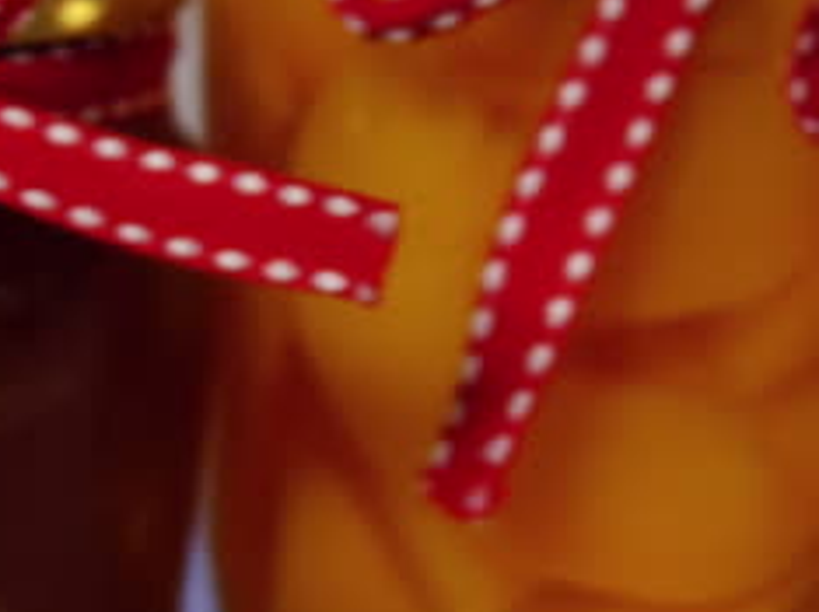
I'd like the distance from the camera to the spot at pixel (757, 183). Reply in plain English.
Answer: Looking through the camera, the spot at pixel (757, 183) is about 459 mm away.
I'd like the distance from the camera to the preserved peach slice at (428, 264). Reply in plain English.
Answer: Looking through the camera, the preserved peach slice at (428, 264) is about 461 mm away.
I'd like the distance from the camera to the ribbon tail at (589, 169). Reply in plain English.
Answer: Looking through the camera, the ribbon tail at (589, 169) is about 449 mm away.
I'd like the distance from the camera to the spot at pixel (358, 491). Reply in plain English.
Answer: Looking through the camera, the spot at pixel (358, 491) is about 470 mm away.
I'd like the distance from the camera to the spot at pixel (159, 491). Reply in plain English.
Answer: Looking through the camera, the spot at pixel (159, 491) is about 464 mm away.
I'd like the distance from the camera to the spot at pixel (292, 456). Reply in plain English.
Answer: Looking through the camera, the spot at pixel (292, 456) is about 475 mm away.
